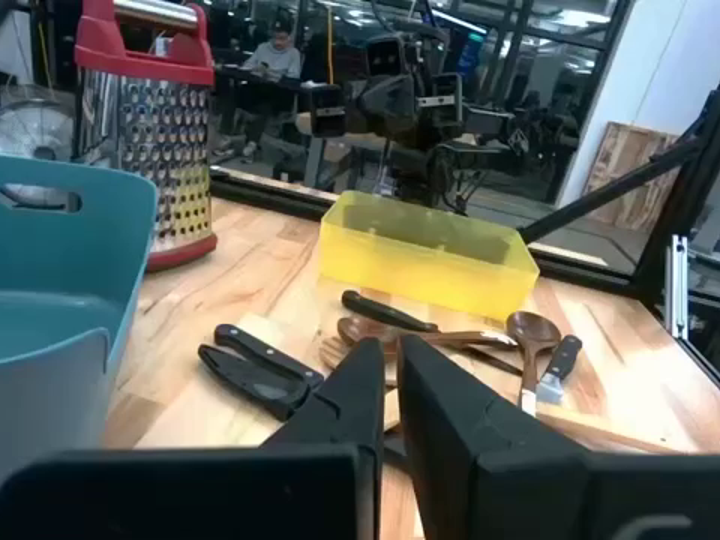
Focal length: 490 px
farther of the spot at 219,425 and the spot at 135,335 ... The spot at 135,335.
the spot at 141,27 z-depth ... 46.2 centimetres.
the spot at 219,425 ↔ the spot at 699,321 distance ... 72.7 centimetres.
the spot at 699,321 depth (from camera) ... 72.9 centimetres.
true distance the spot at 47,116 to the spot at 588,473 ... 307.8 centimetres.
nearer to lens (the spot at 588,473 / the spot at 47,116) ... The spot at 588,473.
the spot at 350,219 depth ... 71.7 centimetres.
